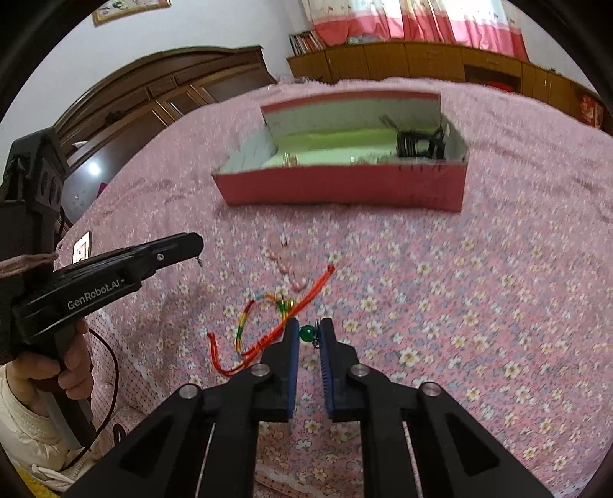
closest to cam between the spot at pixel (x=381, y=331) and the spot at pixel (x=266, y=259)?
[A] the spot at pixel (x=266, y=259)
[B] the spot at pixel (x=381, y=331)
B
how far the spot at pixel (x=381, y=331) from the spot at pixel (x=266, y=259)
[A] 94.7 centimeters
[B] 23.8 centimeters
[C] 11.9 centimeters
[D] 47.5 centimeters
C
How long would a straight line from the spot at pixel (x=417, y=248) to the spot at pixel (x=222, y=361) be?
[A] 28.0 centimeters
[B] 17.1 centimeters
B
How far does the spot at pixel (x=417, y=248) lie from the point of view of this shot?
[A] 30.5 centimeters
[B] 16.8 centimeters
B
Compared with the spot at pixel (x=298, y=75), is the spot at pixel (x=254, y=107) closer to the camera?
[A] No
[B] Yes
B
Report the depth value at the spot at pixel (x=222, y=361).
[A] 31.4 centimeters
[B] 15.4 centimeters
B
